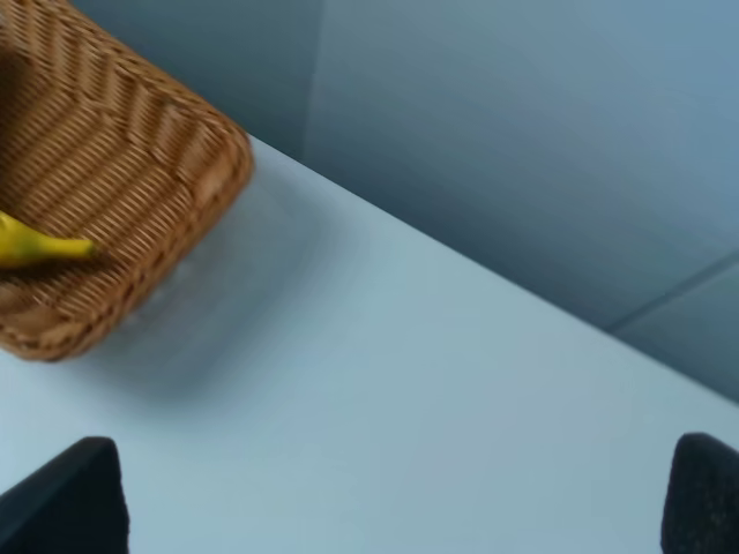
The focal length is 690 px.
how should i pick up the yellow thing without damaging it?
grip it gently, don't squeeze
How far back is point x=471, y=238 relative to point x=640, y=381, as seen by the camera? (in cm) Number only.
11.2
Give me the depth of point x=419, y=155. (in cm) Number only.
60.0
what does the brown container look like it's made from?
woven wicker or a plastic lookalike
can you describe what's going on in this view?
a brown container sits at the left on a pale, mostly empty surface, with a yellow item partly visible inside it. grey panels rise behind the surface, and two dark gripper fingers poke in at the bottom corners. nothing is being held between the fingers.
Where along the depth axis is point x=24, y=375, counting from the camera? (in cm) Number only.
47.0
Which sits in front relative to the camera, point x=60, y=335 or the basket at x=140, y=172?
point x=60, y=335
